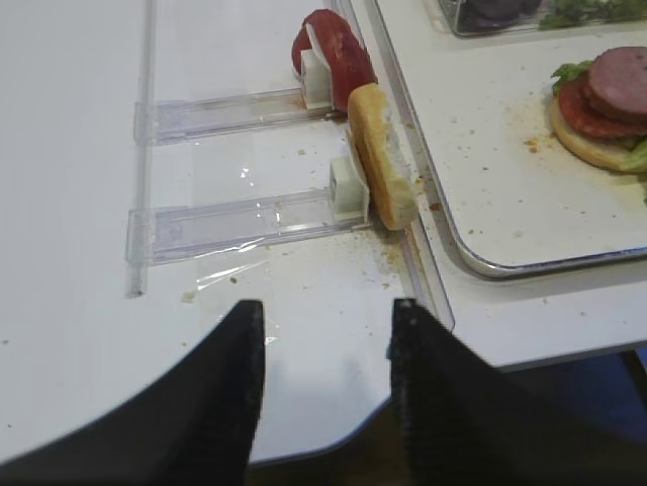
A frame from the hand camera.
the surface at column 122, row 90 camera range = 15.8 inches
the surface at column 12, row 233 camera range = 12.9 inches
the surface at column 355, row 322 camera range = 11.4 inches
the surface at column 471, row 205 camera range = 13.0 inches
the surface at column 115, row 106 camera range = 15.4 inches
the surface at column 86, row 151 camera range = 14.4 inches
